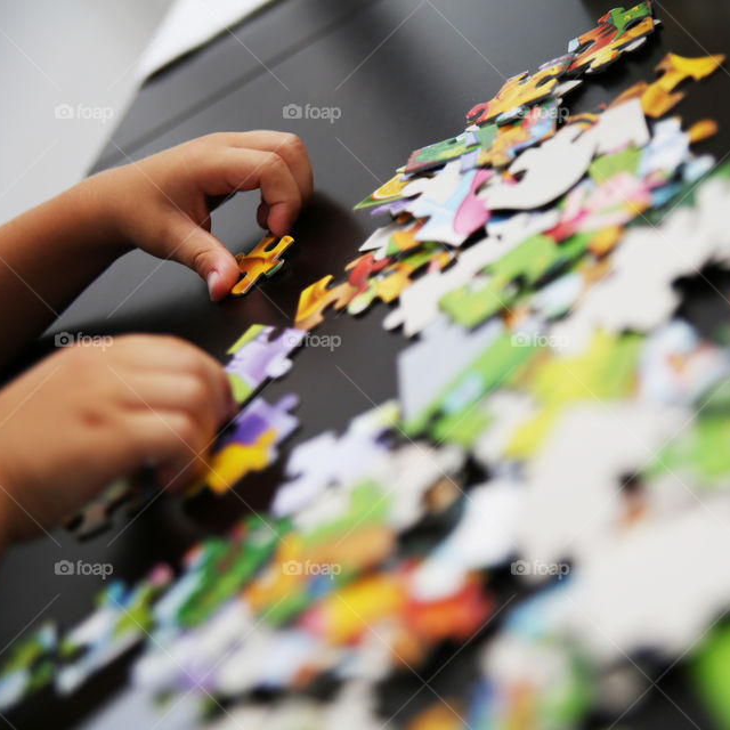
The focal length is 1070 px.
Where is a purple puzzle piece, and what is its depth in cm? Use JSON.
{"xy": [260, 358], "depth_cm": 33.1}
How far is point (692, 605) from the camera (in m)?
0.225
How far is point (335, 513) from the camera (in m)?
0.271
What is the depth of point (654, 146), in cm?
32.4
